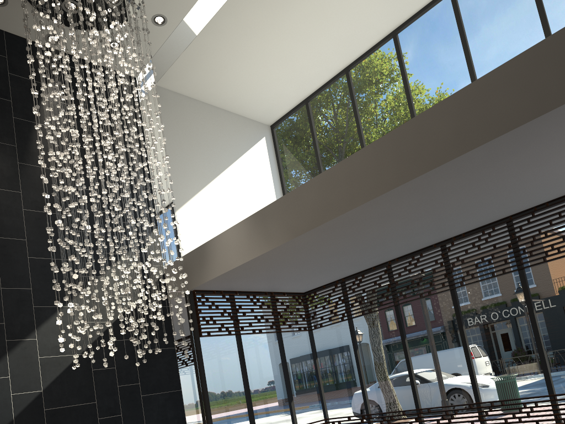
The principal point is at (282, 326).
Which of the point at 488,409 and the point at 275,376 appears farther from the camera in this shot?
the point at 275,376

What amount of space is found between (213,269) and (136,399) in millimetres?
1872

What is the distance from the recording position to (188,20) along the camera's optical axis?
233 inches

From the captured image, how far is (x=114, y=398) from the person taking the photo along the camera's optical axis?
5539mm

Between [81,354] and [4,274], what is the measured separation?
115 cm

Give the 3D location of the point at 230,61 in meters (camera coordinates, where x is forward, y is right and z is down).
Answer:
(6.77, -0.73, -3.76)

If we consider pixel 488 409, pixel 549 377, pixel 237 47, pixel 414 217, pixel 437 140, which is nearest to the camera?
pixel 437 140

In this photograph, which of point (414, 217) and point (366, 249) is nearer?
point (414, 217)

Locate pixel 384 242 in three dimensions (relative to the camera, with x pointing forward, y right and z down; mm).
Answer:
(5814, 1251, -1029)

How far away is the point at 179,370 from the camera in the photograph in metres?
6.21

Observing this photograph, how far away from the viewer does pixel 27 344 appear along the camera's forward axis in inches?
198

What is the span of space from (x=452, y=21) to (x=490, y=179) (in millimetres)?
3153

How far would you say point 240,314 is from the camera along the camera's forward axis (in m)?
7.12

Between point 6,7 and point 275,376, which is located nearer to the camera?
point 6,7

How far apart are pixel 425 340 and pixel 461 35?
393 centimetres

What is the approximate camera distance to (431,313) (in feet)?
21.2

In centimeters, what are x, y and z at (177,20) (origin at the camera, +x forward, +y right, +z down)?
(588, -130, -378)

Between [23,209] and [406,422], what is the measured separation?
5528 mm

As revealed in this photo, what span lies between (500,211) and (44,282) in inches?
203

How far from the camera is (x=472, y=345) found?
20.0ft

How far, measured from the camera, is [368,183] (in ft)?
14.3

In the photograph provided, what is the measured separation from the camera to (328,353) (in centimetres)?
781

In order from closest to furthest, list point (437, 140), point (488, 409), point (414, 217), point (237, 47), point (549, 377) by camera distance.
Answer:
point (437, 140), point (414, 217), point (549, 377), point (488, 409), point (237, 47)
